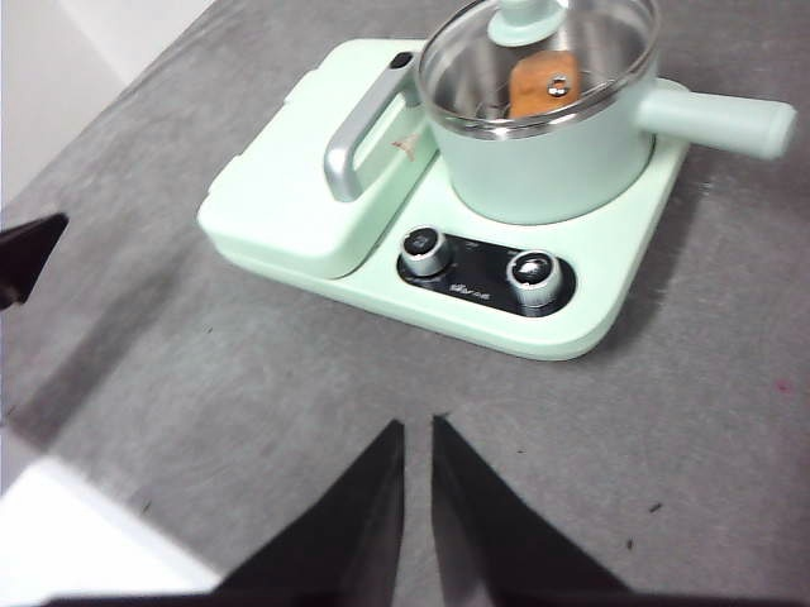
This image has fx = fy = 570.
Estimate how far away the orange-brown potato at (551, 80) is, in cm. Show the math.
True size ≈ 4.4 cm
Edges: (509, 89), (580, 74)
Size in pixels = √((580 − 509)² + (89 − 74)²) = 73 px
Depth = focal length × true size / size in pixels = 570 × 4.4 / 73 = 34.4 cm
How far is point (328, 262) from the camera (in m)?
0.423
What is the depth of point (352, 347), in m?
0.464
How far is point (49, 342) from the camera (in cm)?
58.6
